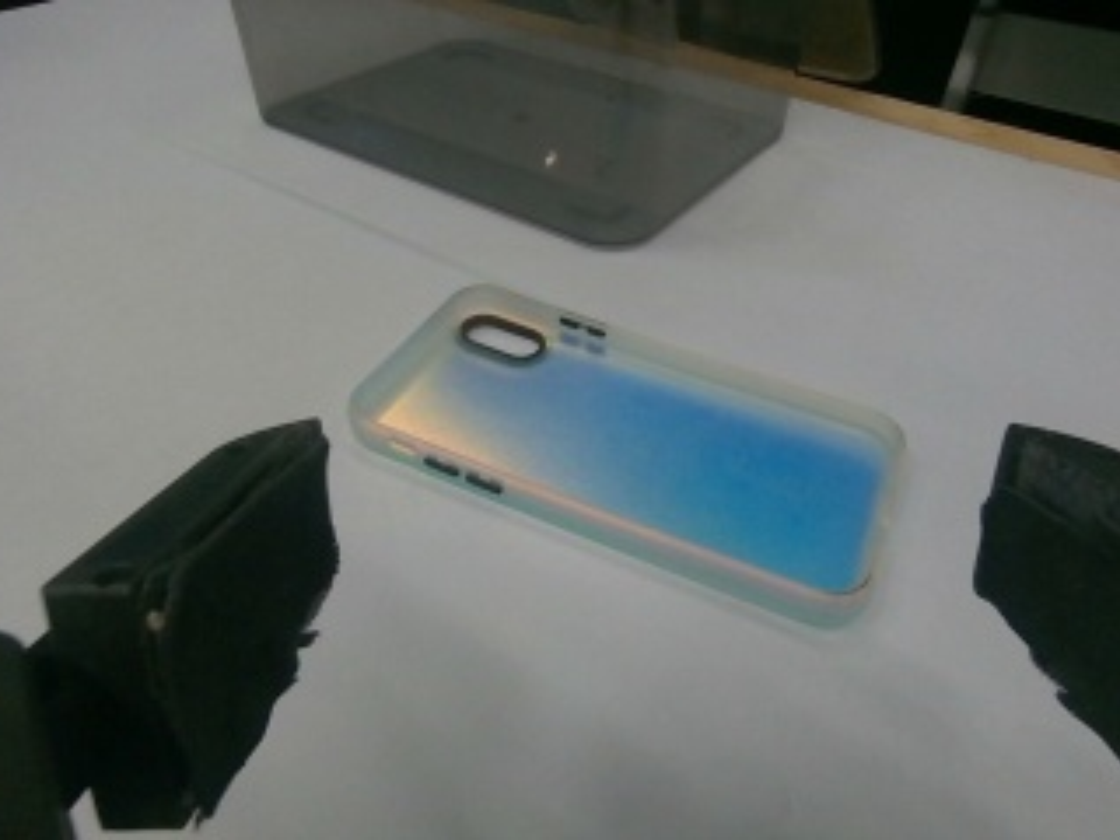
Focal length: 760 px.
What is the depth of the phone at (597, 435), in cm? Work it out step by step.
Actual size ≈ 15.3 cm
Edge pixels: (382, 364), (880, 530)
Size in the image = √((880 - 382)² + (530 - 364)²) = 525 px
Depth = focal length × actual size / size in the image = 760 × 15.3 / 525 = 22.1 cm
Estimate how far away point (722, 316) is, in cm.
26.7
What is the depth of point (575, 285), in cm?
27.9
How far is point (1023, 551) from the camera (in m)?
0.082
